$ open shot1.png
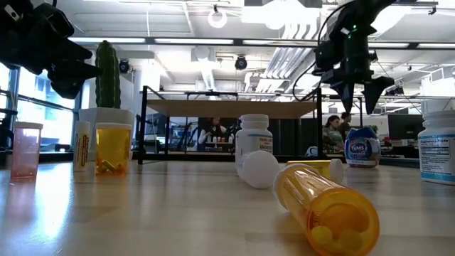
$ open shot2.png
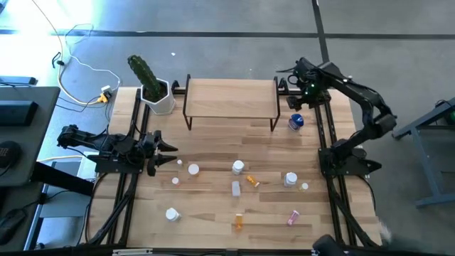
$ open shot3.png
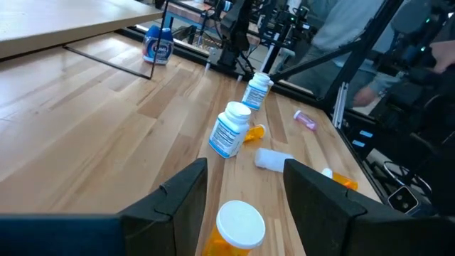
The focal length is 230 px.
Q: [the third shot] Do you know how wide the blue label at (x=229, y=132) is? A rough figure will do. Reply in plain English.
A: Width-wise, the blue label at (x=229, y=132) comes in at 5 centimeters.
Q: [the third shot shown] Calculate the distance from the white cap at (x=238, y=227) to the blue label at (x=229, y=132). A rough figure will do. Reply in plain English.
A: The 3D distance between the white cap at (x=238, y=227) and the blue label at (x=229, y=132) comes to 18 centimeters.
